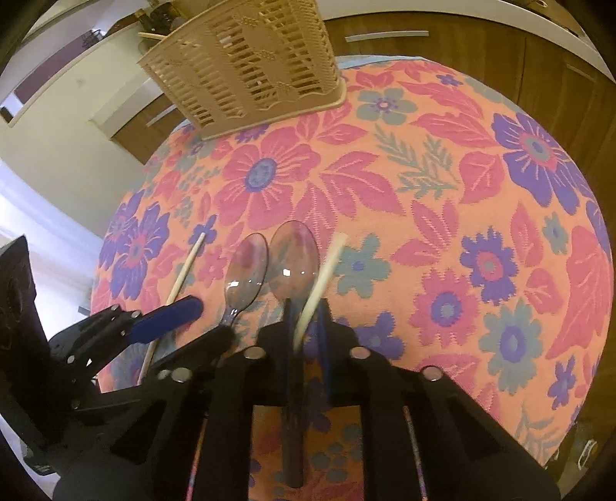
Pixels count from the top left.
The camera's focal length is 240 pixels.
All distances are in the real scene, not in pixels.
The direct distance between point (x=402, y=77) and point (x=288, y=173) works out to 183 mm.
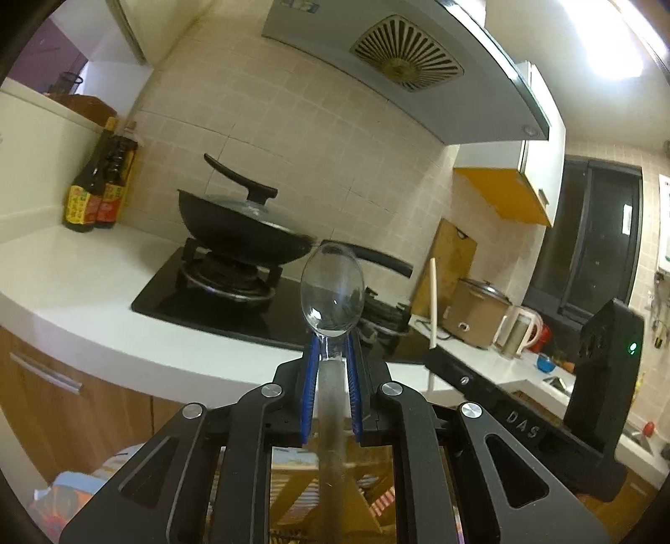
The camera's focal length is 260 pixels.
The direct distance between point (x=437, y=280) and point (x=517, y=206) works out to 594 mm.
